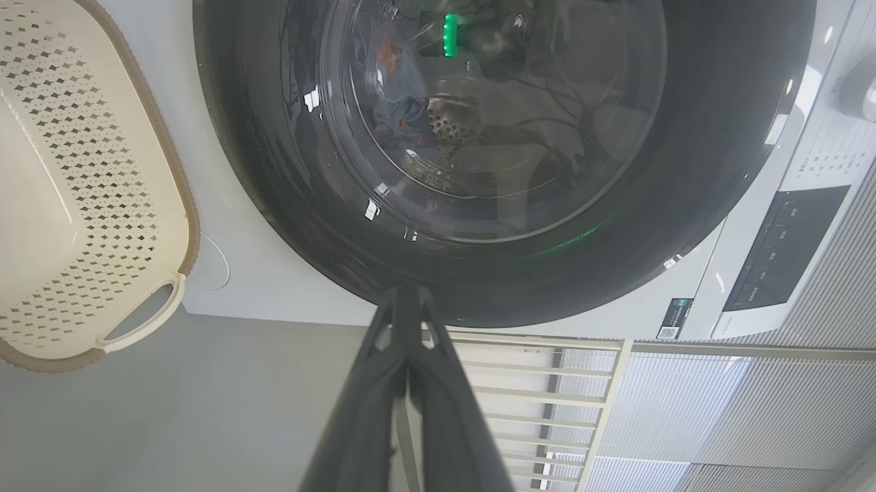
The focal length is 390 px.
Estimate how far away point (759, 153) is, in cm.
27.4
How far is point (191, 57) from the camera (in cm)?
35.5
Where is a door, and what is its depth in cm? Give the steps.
Location: (701, 160)
Edges: (220, 140), (764, 140)
Span in the image = 764 - 220 = 544 px
True span ≈ 43.5 cm
Distance = focal length * true span / span in the image = 390 * 43.5 / 544 = 31.2 cm
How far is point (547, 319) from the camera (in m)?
0.392
